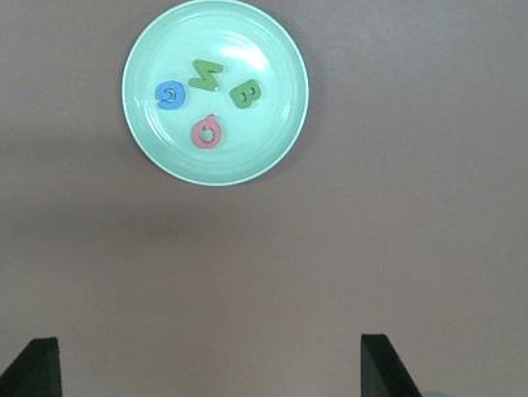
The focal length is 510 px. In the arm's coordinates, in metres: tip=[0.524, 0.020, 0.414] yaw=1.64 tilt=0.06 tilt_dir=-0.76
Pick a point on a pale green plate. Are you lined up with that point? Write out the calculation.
Pale green plate: at (216, 78)
Going straight down, the gripper lands at: (246, 155)
Offset right in the picture ≈ -0.032 m
Offset up in the picture ≈ 0.085 m
Picture right, in the arm's axes = (cos(yaw), sin(yaw)) = (cos(1.64), sin(1.64)) = (-0.069, 0.998)
Picture up, in the arm's axes = (-sin(yaw), cos(yaw)) = (-0.998, -0.069)
Move = offset right * picture right + offset up * picture up = -0.032 * (-0.069, 0.998) + 0.085 * (-0.998, -0.069) = (-0.083, -0.038) m
Goal = tip + move = (0.524, 0.020) + (-0.083, -0.038) = (0.441, -0.018) m
Distance to move = sqrt((-0.083)^2 + (-0.038)^2) = 0.091 m
Lined up (within 0.02 m)? 0.091 >= 0.02, so no
